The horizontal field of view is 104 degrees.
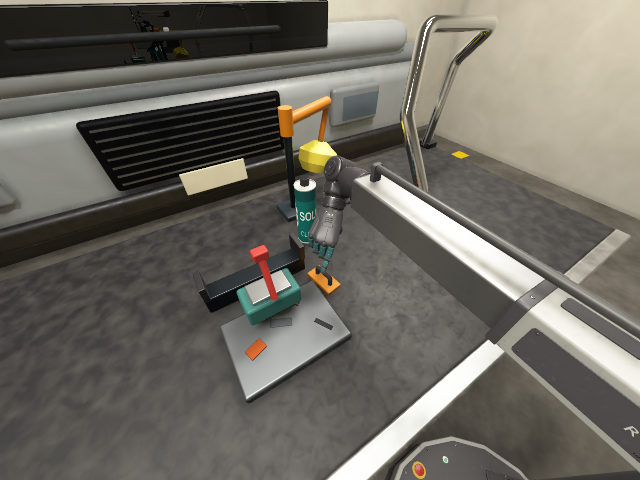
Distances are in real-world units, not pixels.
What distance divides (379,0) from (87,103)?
8.430ft

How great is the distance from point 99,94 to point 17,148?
58.4 cm

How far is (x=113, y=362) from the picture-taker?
60.7cm

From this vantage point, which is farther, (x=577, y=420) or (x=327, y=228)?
(x=577, y=420)

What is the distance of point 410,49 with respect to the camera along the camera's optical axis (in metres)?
2.685

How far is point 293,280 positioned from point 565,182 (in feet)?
11.339

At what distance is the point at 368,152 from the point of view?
3.290 m

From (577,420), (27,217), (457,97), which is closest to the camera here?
(577,420)

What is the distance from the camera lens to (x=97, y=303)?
0.724 meters

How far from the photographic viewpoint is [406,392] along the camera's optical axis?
1.837 feet

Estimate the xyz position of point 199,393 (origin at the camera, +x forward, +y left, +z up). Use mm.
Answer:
(560, 267, -340)

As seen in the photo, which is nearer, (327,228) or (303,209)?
(327,228)

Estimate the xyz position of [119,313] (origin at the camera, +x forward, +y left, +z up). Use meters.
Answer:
(0.701, 0.556, -0.204)

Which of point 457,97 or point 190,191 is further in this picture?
point 457,97

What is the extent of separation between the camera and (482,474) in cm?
91.8

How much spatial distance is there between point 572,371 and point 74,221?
2661mm

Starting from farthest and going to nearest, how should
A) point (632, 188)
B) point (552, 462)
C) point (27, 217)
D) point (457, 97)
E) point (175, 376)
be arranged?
point (457, 97), point (632, 188), point (27, 217), point (552, 462), point (175, 376)

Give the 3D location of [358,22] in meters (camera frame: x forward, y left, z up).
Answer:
(2.300, -0.350, 1.979)

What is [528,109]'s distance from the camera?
273.1cm

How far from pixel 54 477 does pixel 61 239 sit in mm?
2296

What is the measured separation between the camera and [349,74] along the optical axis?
2479 millimetres

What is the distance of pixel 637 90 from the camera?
2083 millimetres

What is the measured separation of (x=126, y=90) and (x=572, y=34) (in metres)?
3.712
